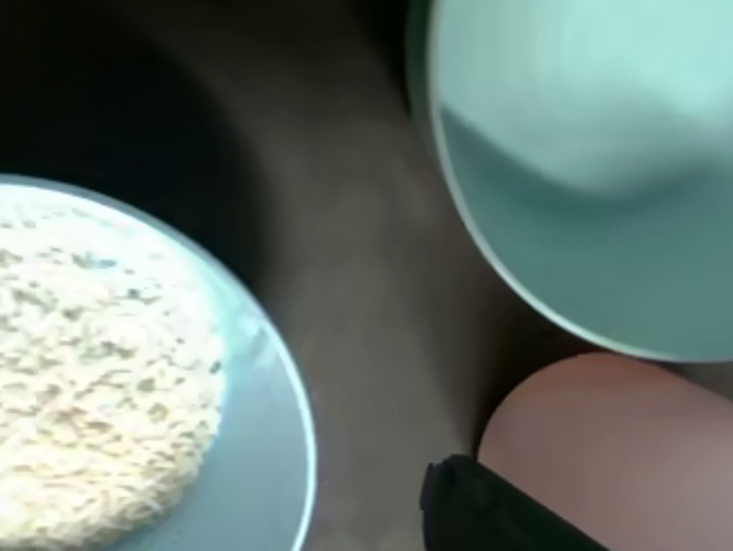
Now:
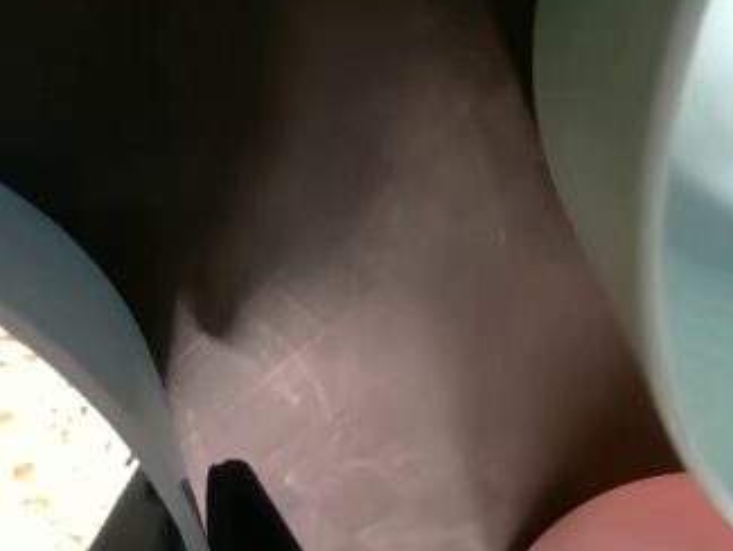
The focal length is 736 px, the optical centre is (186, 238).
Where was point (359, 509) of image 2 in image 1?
[350, 418]
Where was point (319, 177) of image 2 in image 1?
[291, 192]
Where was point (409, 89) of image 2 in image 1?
[334, 136]
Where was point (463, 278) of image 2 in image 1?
[387, 246]
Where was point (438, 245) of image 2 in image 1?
[368, 226]
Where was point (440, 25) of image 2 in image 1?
[345, 100]
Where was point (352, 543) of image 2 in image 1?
[350, 446]
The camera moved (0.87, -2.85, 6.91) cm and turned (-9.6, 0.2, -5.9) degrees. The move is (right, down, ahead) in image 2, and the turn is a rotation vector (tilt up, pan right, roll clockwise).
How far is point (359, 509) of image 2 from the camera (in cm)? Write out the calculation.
Match in image 1: (350, 418)
Lens distortion: small
With the camera's turn undone = (350, 418) rotated by (9.6, -0.2, 5.9) degrees = (330, 307)
Parallax in y = 307 - 509 = -202 px
Pixels from centre = 307 - 238 = 69 px
Depth = (focal length × move down - pixels from centre × move ahead) / parallax = (736 × (-2.85) - 69 × 6.91) / (-202) = (-2097.6 - 476.79) / (-202) = -2574.39 / (-202) = 12.7 cm
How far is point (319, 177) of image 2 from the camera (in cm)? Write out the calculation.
Match in image 1: (291, 192)
Lens distortion: small
With the camera's turn undone = (291, 192) rotated by (9.6, -0.2, 5.9) degrees = (302, 77)
Parallax in y = 77 - 177 = -100 px
Pixels from centre = 77 - 238 = -161 px
Depth = (focal length × move down - pixels from centre × move ahead) / parallax = (736 × (-2.85) - (-161) × 6.91) / (-100) = (-2097.6 - (-1112.51)) / (-100) = -985.09 / (-100) = 9.9 cm
